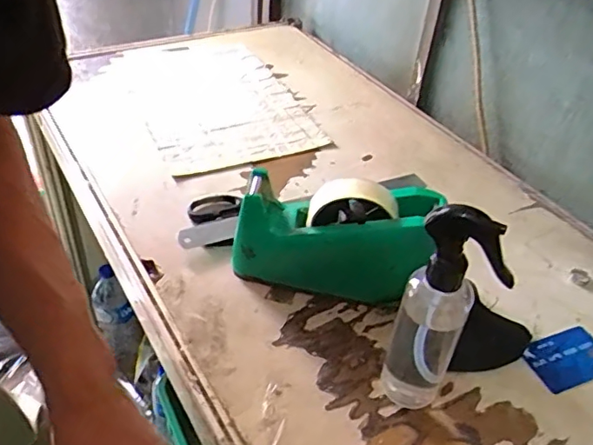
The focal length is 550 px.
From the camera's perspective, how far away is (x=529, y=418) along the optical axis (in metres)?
0.465

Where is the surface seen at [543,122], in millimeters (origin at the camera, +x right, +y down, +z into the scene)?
(334, -135, 744)

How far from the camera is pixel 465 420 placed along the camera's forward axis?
46.0 cm

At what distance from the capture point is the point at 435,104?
0.928 metres

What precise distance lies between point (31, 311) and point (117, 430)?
0.291 ft

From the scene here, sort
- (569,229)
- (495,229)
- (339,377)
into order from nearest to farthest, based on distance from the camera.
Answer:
(495,229), (339,377), (569,229)

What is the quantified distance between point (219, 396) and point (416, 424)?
165 mm

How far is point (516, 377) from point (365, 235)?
0.608 feet

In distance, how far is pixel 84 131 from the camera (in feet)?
2.405

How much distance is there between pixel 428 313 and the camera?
39.2 cm

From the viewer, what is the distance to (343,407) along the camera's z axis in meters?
0.461

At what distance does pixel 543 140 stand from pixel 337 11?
499 mm

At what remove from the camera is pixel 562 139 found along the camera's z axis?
27.66 inches

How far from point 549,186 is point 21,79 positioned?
656mm

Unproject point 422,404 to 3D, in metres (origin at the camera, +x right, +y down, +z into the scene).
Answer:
(0.106, 0.153, 0.462)

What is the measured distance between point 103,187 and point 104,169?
0.122ft

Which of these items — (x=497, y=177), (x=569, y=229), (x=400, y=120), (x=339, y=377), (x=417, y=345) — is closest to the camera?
(x=417, y=345)

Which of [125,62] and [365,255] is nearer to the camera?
[365,255]

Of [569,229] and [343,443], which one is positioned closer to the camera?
[343,443]

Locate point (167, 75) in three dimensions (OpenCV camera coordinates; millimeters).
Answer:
(-208, -237, 883)

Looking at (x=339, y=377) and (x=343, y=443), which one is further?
(x=339, y=377)

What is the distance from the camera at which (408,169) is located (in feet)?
2.342

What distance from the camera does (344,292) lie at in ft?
1.757
